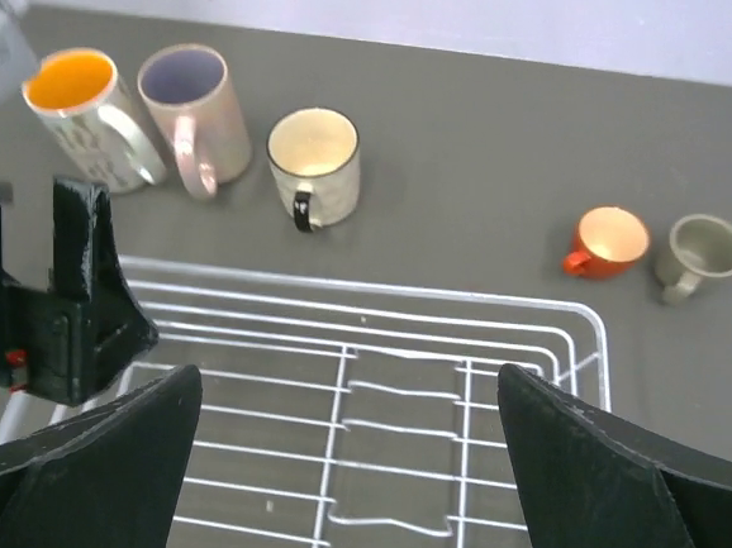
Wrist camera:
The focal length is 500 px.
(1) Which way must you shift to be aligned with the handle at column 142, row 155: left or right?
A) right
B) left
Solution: B
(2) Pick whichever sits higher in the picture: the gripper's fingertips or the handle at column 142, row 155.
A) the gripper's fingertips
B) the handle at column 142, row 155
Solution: B
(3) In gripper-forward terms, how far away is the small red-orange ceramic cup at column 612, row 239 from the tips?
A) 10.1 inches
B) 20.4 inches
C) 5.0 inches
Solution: A
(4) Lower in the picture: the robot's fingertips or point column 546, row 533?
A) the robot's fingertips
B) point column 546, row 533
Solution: B
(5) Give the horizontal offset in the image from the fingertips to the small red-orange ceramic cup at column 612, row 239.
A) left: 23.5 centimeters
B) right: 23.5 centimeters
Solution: B
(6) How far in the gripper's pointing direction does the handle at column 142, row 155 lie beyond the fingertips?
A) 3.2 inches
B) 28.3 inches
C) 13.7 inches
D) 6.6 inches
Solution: C
